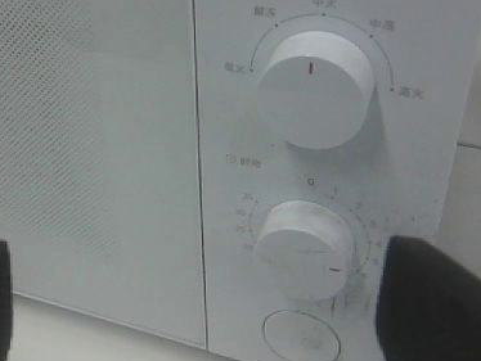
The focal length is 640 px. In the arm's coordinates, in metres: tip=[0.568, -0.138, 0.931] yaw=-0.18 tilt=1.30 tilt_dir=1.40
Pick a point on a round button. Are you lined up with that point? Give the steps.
Round button: pixel (301, 338)
Going straight down, the gripper lands: below the image
Gap right in the image ~ 0.051 m
Gap up in the image ~ 0.101 m
Image right, in the arm's axes = (cos(yaw), sin(yaw)) = (cos(-0.18), sin(-0.18)) = (0.984, -0.179)
Image up, in the arm's axes = (-sin(yaw), cos(yaw)) = (0.179, 0.984)
Move = gap right * image right + gap up * image up = 0.051 * (0.984, -0.179) + 0.101 * (0.179, 0.984) = (0.068, 0.090) m
New position = tip + move = (0.568, -0.138) + (0.068, 0.090) = (0.636, -0.048) m
Distance to move = sqrt(0.068**2 + 0.090**2) = 0.113 m
Lined up (within 0.02 m)? 0.113 >= 0.02, so no
